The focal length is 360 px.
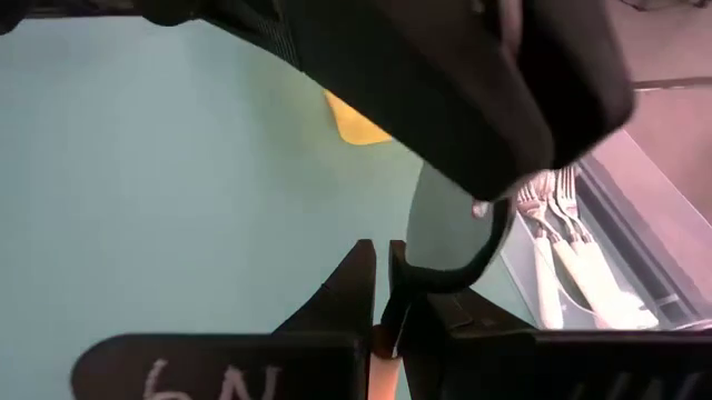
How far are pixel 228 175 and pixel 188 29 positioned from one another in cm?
25.4

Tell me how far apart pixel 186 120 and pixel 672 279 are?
494 mm

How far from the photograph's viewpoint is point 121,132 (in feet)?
1.212

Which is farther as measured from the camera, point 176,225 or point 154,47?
point 154,47

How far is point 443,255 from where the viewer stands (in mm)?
73

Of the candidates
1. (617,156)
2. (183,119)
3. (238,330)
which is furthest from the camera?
(183,119)

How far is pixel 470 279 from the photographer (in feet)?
0.219

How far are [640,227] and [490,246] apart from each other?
0.373 m

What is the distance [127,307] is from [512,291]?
0.320 m

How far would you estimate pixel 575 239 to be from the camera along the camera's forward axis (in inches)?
13.84

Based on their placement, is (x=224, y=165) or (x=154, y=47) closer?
(x=224, y=165)

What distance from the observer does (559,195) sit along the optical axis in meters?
0.377

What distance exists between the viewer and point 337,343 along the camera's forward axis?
35 millimetres

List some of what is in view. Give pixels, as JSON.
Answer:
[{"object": "tan handle", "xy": [384, 372]}]

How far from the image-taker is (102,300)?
0.278 m

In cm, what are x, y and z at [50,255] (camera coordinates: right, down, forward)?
(-24.8, 4.7, 29.2)

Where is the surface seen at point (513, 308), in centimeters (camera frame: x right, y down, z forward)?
(13.9, 9.7, 31.5)

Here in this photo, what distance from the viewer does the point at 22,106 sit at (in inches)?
14.72
